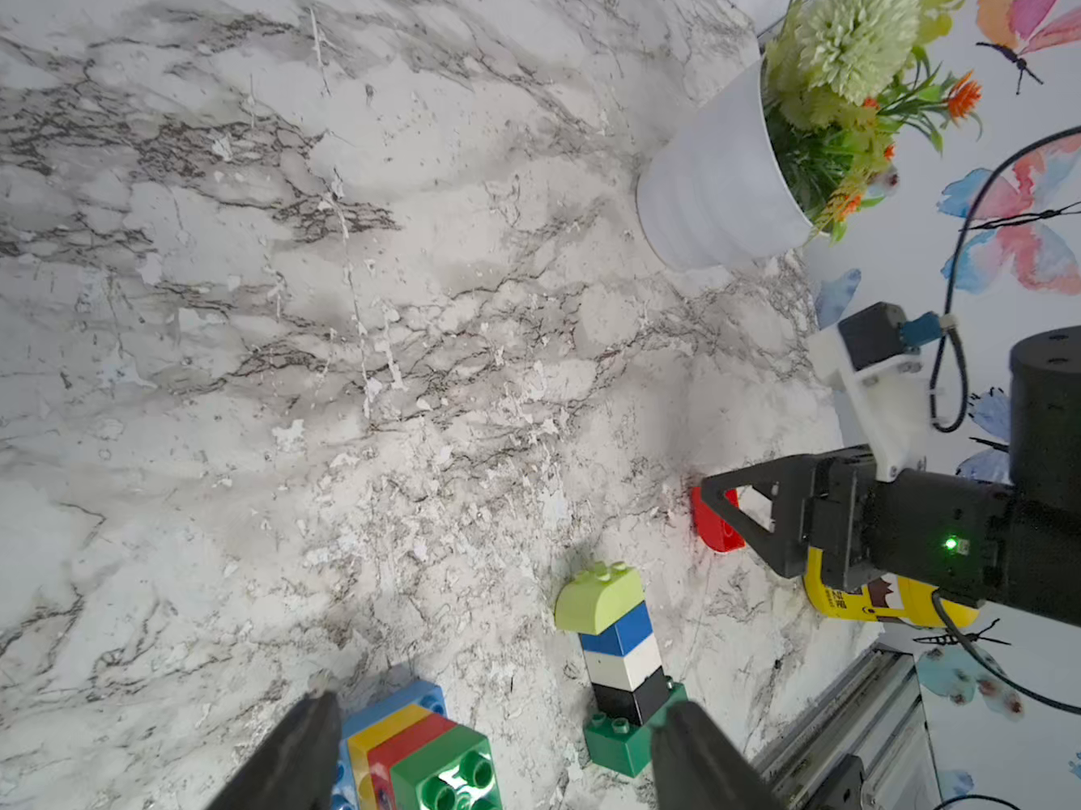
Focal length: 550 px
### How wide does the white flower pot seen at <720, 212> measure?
10.9 cm

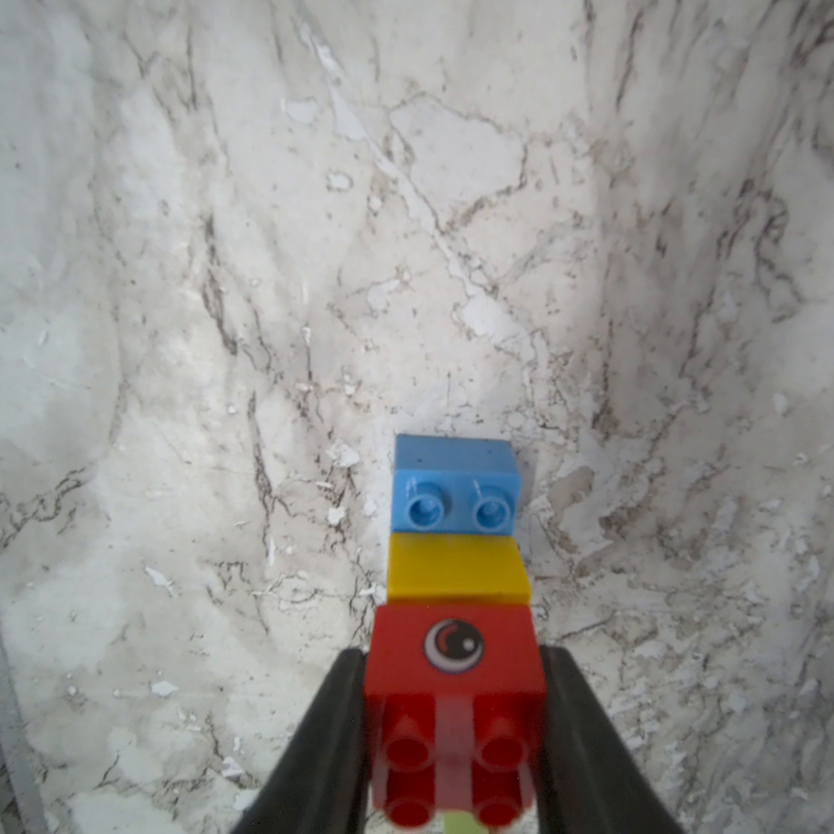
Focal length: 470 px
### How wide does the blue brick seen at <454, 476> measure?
3.1 cm

